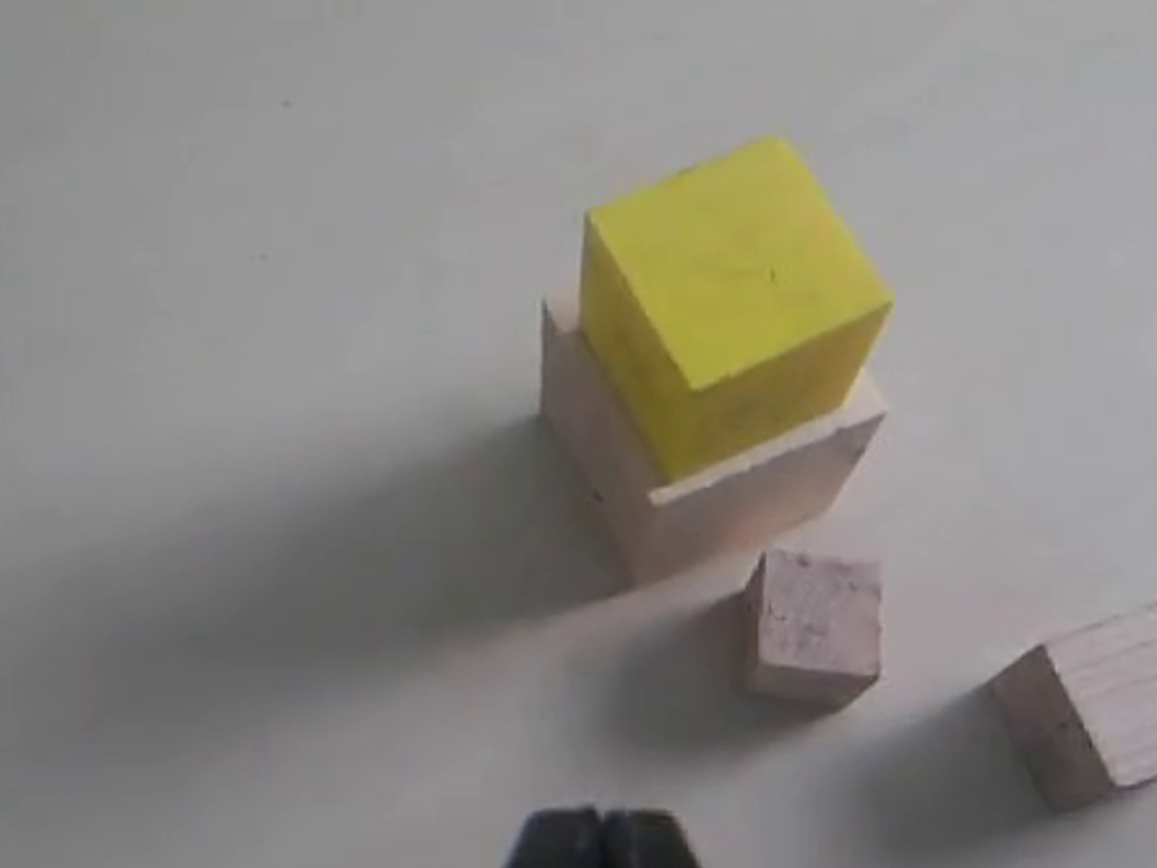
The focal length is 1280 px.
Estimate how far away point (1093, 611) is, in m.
0.452
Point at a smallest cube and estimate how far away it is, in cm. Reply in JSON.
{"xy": [809, 608], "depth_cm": 40.4}
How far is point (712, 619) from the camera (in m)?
0.444
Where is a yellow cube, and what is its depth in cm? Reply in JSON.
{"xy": [736, 303], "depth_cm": 32.7}
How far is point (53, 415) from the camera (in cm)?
45.8
